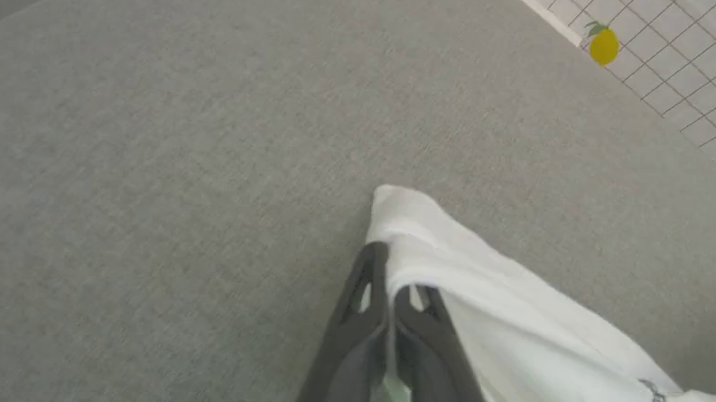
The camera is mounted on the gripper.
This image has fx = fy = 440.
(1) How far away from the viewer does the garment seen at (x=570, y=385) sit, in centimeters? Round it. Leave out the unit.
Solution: 14
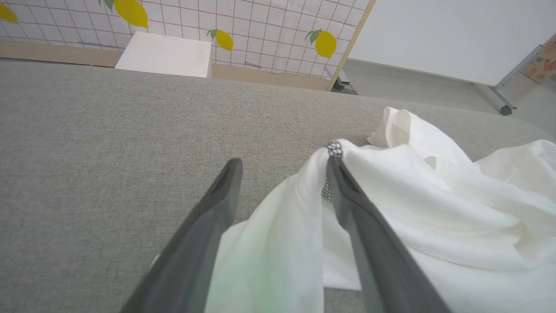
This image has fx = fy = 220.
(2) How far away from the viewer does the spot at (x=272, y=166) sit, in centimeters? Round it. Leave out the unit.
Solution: 19
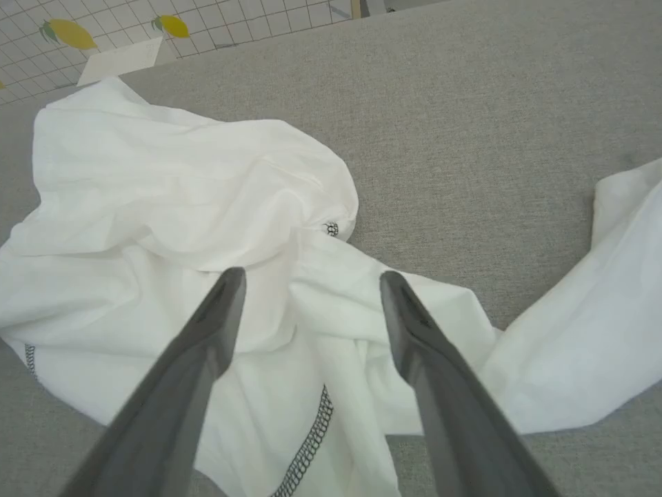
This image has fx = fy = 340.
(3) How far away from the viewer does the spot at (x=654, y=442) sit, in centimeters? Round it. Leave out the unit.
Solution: 17
